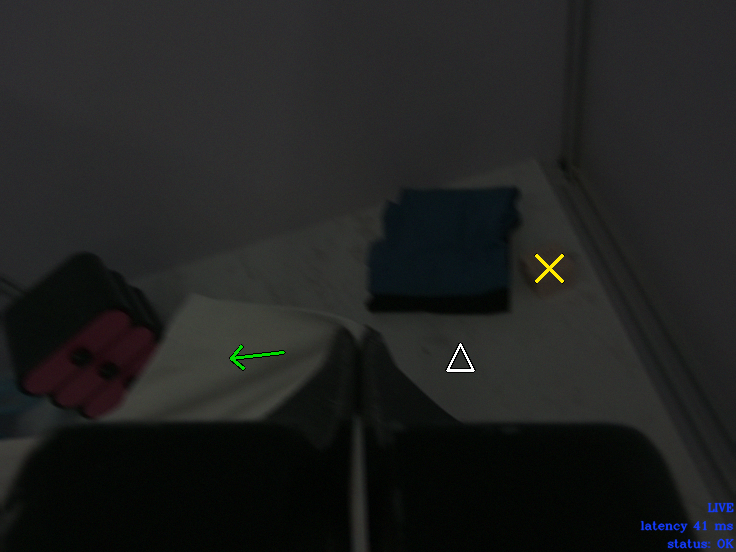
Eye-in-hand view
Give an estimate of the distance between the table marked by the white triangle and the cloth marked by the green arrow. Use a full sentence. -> The cloth marked by the green arrow lies at a distance from the table marked by the white triangle of about 54.2 centimetres.
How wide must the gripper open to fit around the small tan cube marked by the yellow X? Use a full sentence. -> The small tan cube marked by the yellow X is approximately 7.0 centimetres in width.
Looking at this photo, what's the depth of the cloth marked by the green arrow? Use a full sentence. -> In camera coordinates, the cloth marked by the green arrow has a depth of 17.5 centimetres.
